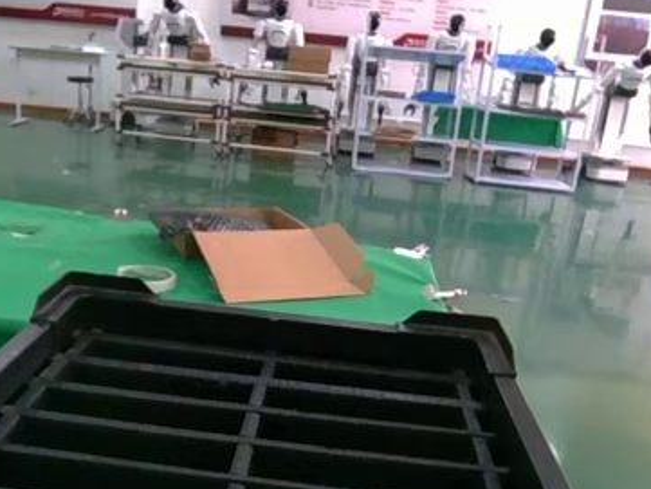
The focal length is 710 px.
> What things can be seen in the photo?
There is a black slatted crate, a green-covered table with a cardboard box and a roll of tape, and a row of humanoid robots behind shelves and carts at the back of the room.
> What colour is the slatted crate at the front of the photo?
Black
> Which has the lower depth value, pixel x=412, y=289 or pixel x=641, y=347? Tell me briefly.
That's pixel x=412, y=289.
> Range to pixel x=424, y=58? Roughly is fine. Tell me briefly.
5.9 m from the camera.
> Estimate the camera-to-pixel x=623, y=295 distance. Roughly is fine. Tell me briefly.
3.8 m, roughly.
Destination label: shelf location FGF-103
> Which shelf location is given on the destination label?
The destination label gives shelf location FGF-103.
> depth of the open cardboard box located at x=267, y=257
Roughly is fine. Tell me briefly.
1.0 m or so.
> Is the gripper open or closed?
No gripper fingers can be made out in this view, so I can't tell whether it is open or closed.
